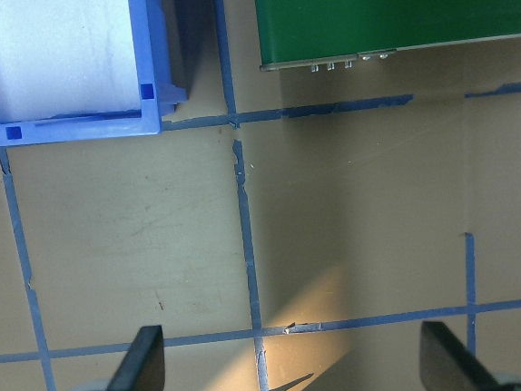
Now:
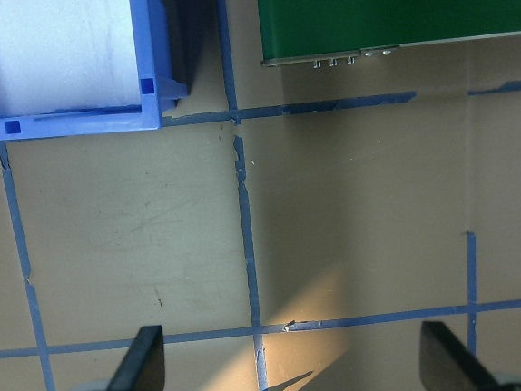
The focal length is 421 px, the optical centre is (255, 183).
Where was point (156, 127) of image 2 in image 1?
[156, 132]
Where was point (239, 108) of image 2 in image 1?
[238, 112]
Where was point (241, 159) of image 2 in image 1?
[241, 162]
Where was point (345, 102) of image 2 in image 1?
[343, 106]
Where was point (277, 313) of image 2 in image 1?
[277, 315]
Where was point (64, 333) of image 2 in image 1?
[65, 337]
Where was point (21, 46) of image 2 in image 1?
[21, 52]
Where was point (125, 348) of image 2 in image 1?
[126, 351]
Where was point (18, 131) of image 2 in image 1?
[19, 136]
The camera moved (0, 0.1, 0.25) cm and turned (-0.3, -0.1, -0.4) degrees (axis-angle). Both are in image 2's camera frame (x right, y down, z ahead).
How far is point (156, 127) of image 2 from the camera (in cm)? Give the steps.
In image 1: (156, 132)
Lens distortion: small
Corrected for the turn = (156, 132) rotated by (0.3, 0.1, 0.4) degrees = (157, 129)
Shift in y = 129 - 127 = 2 px, too small to triangulate
Estimated depth ≈ 28.6 cm
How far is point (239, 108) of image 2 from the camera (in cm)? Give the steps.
In image 1: (238, 112)
Lens distortion: small
Corrected for the turn = (238, 112) rotated by (0.3, 0.1, 0.4) degrees = (239, 110)
Shift in y = 110 - 108 = 2 px, too small to triangulate
Estimated depth ≈ 42.6 cm
